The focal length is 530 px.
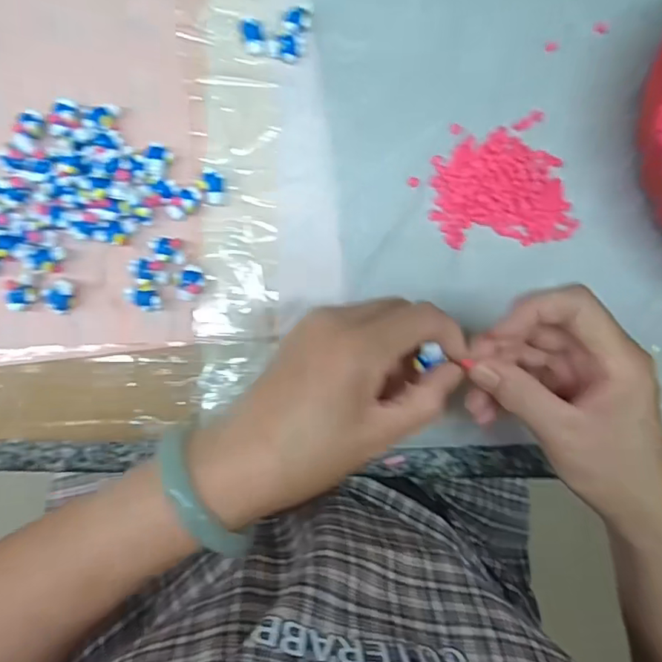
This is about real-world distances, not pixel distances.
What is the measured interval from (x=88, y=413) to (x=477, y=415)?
224 mm

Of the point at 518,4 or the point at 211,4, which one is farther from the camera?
the point at 518,4

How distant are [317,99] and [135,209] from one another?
13.2 cm

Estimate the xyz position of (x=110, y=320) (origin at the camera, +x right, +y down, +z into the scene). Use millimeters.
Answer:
(-131, -6, 316)

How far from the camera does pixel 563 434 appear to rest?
25.5 centimetres

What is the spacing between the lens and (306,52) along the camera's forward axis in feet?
1.10

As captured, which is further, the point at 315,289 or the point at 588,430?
the point at 315,289

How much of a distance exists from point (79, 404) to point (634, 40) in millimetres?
440

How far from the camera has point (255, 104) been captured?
1.082 ft

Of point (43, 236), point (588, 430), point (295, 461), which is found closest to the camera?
point (295, 461)

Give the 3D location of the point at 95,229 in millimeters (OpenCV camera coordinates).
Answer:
(-136, -58, 307)

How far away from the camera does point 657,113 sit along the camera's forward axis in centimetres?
36.9

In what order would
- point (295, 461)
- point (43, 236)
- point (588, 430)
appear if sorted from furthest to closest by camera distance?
point (43, 236)
point (588, 430)
point (295, 461)

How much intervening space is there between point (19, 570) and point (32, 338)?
0.13 m

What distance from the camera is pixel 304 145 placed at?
33.3 centimetres

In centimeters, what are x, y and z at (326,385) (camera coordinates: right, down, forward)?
(-0.2, 2.3, 22.5)

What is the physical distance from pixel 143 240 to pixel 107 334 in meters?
0.06

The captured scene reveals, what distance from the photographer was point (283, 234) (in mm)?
330

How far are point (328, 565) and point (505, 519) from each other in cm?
25.1

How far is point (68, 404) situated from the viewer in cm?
31.2

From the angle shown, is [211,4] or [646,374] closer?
[646,374]

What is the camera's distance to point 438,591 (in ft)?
0.90

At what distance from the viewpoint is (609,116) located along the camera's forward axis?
0.36 metres
